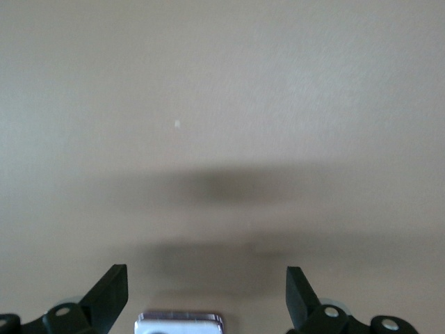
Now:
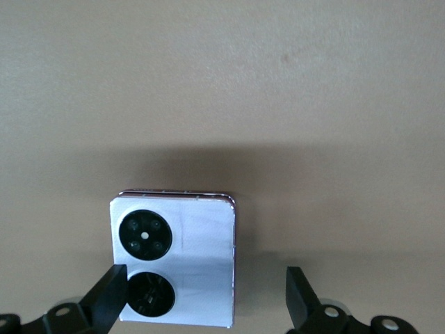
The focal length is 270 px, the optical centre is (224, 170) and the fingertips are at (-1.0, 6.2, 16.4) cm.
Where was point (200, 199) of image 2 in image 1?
[197, 322]
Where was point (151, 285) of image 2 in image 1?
out of view
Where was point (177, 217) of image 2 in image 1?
out of view
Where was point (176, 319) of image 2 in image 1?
out of view
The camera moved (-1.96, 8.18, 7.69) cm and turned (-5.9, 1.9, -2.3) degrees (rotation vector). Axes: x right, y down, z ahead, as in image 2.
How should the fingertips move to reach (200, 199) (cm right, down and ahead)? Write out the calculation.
In image 1: (197, 322)
Lens distortion: small
With the camera's turn undone = (197, 322) rotated by (5.9, -1.9, 2.3) degrees = (184, 287)
Parallax in y = 287 - 199 = 88 px
Pixels from centre = 287 - 170 = 117 px
Depth = (focal length · move down - pixels from centre · move ahead) / parallax = (270 · 8.18 - 117 · 7.69) / 88 = (2208.6 - 899.73) / 88 = 1308.87 / 88 = 14.9 cm
Right of the camera = (x - centre x) · depth / focal length = (200 - 224) · 14.9 / 270 = -1.3 cm
Down from the camera = (y - centre y) · depth / focal length = (199 - 170) · 14.9 / 270 = 1.6 cm
Offset = (right, down, depth) - fingertips = (-1.3, 1.6, 14.9) - (-1.0, 6.2, 16.4) = (-0.3, -4.6, -1.5) cm
Would the fingertips close on that exact spot? no
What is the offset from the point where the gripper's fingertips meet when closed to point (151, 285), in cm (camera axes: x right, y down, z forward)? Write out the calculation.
In image 1: out of view, so can't triangulate
Estimated depth ≈ 15.4 cm
Right of the camera = (x - centre x) · depth / focal length = (151 - 224) · 15.4 / 270 = -4.2 cm
Down from the camera = (y - centre y) · depth / focal length = (285 - 170) · 15.4 / 270 = 6.6 cm
Offset = (right, down, depth) - fingertips = (-4.2, 6.6, 15.4) - (-1.0, 6.2, 16.4) = (-3.2, 0.4, -1.0) cm
Would the fingertips close on that exact spot? maybe
